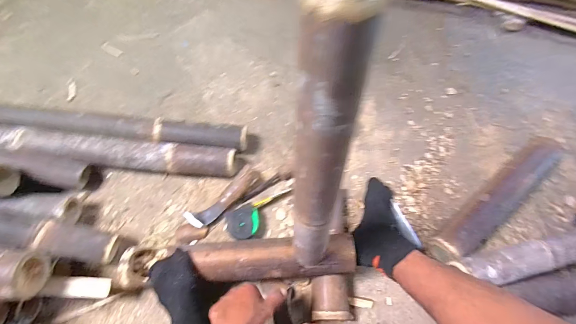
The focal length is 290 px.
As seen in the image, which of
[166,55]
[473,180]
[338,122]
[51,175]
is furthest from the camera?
[166,55]

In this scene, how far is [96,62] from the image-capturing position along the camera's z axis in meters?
0.90

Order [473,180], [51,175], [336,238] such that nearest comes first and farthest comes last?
1. [336,238]
2. [51,175]
3. [473,180]

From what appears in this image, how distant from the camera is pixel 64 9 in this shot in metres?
0.94

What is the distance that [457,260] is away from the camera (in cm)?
62.0

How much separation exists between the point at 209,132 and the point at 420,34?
0.83 metres

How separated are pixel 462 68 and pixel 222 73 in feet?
2.68

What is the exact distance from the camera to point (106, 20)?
0.98 meters

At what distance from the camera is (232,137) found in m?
0.76

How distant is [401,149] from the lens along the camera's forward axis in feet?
2.72

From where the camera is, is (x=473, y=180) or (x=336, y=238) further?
(x=473, y=180)

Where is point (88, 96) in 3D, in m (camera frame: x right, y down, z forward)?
(-0.574, -0.189, 0.821)

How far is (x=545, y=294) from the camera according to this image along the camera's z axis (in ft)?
2.00

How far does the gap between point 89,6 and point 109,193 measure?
694 mm

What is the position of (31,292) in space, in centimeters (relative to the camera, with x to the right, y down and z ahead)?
(-48.7, 24.8, 54.3)

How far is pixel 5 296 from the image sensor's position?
0.50m

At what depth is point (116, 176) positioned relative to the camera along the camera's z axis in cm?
73.6

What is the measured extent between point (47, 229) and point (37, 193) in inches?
4.90

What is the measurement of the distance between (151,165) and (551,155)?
106.9 cm

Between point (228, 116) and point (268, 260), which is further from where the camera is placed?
point (228, 116)

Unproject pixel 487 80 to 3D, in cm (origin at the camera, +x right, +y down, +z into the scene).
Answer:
(68.0, -27.7, 97.1)

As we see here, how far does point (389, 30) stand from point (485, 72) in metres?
0.36

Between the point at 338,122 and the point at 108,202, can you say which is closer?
the point at 338,122
